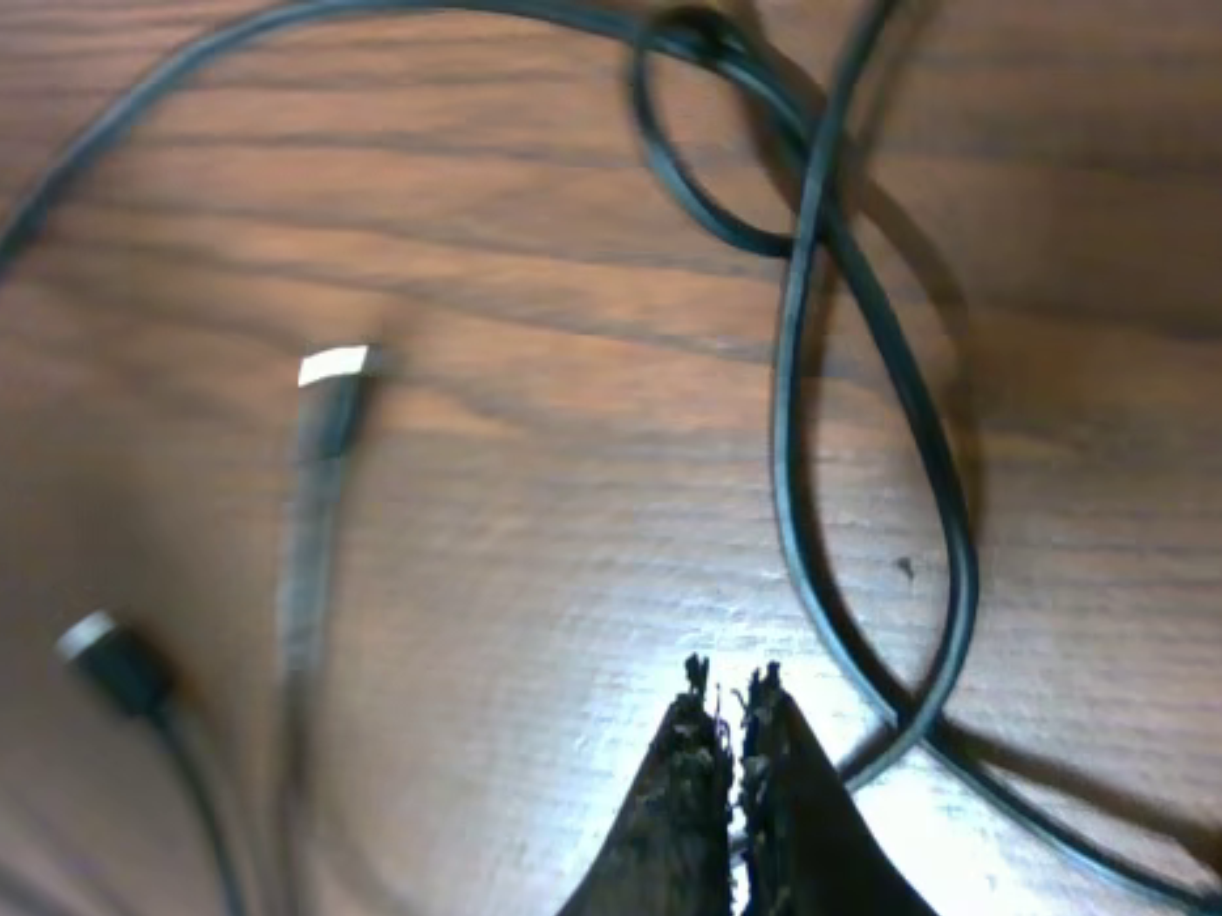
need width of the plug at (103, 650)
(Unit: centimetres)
Around 1.6 cm across.
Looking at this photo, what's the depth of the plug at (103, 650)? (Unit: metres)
Somewhere near 0.209 m.
